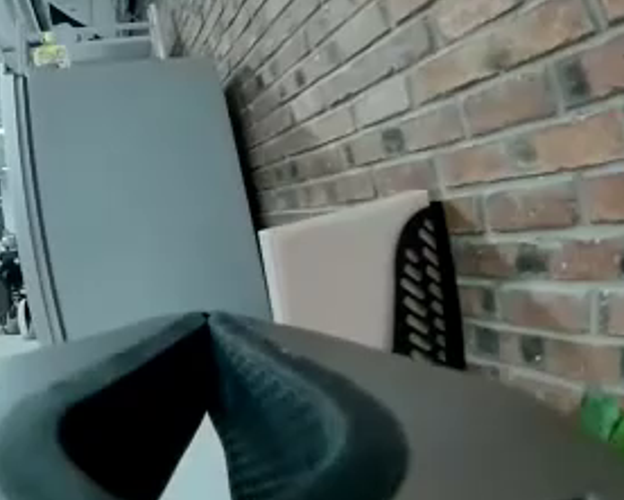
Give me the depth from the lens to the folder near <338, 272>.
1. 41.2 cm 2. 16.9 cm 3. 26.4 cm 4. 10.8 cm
1
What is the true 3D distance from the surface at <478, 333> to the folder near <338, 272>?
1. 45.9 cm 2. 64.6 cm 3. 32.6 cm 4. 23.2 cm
4
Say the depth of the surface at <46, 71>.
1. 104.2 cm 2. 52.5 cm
2
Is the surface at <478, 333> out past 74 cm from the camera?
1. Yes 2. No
2
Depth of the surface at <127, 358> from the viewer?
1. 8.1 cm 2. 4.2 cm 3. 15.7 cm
1
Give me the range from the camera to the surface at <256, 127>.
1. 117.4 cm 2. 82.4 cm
2
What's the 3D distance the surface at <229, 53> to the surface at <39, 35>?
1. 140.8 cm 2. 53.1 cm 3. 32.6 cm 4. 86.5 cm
4
